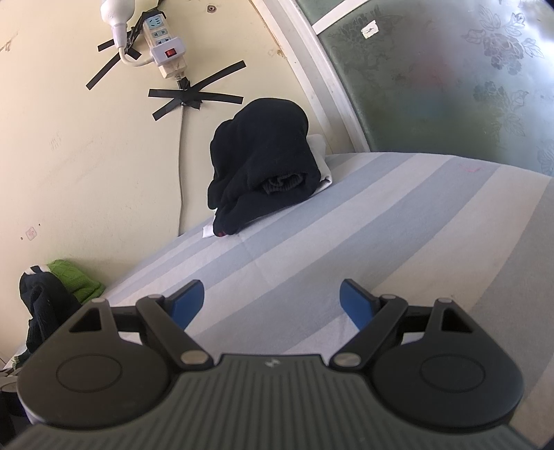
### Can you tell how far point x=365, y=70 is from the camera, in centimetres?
~34 cm

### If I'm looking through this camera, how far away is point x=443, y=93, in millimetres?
~247 mm

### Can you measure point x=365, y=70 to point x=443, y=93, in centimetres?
~14 cm

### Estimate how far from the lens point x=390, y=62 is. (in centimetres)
~29 cm

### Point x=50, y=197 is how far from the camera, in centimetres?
~37 cm

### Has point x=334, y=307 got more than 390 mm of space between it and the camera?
No

